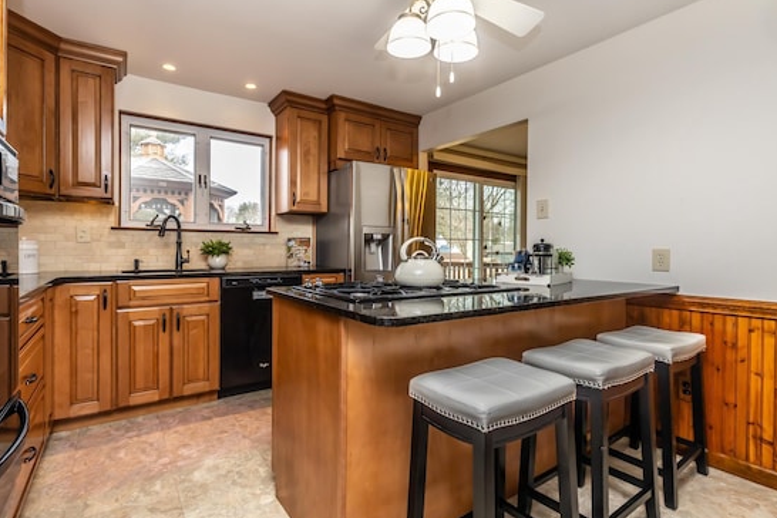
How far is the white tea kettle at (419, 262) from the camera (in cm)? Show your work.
Endpoints: (419, 236), (419, 287)
True span ≈ 23.7 cm
Span in the image = 287 - 236 = 51 px
Focal length ≈ 390 px
Distance from the camera = focal length · true span / span in the image = 390 · 23.7 / 51 = 181.2 cm
